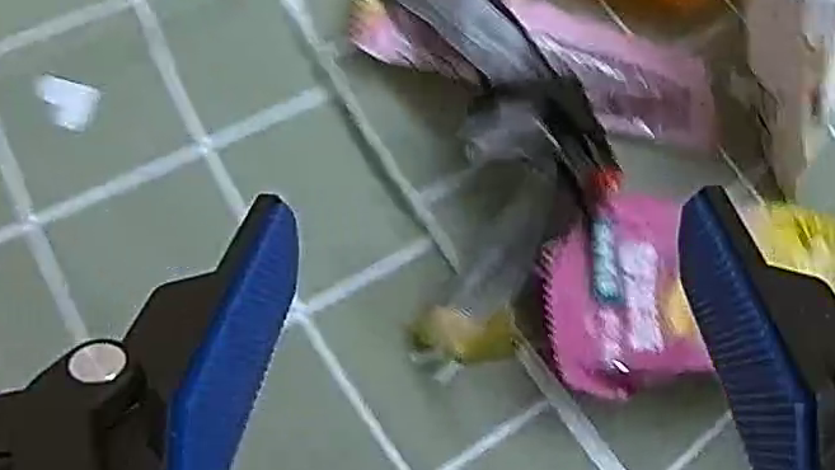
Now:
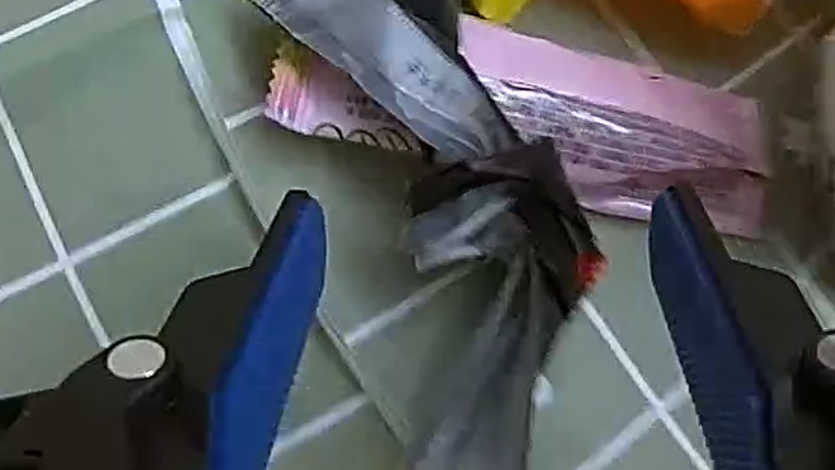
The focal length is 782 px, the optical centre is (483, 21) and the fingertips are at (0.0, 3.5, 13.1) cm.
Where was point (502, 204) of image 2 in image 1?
[534, 120]
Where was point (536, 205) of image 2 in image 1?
[560, 123]
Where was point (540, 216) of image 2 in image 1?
[563, 132]
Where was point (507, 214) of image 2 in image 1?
[538, 127]
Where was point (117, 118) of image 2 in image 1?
[243, 48]
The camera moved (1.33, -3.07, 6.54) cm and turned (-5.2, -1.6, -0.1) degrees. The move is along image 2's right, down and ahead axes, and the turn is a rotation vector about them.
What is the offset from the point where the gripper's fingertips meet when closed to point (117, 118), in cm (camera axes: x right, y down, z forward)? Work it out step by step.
Match in image 1: (243, 48)
Lens distortion: too large to triangulate
Depth by eye: about 14.1 cm
Right of the camera: about -7.2 cm
Down from the camera: about 1.9 cm
From the fingertips = (right, down, depth) - fingertips = (-7.2, 1.9, 14.1) - (0.0, 3.5, 13.1) = (-7.2, -1.6, 1.0) cm
Between the fingers? no
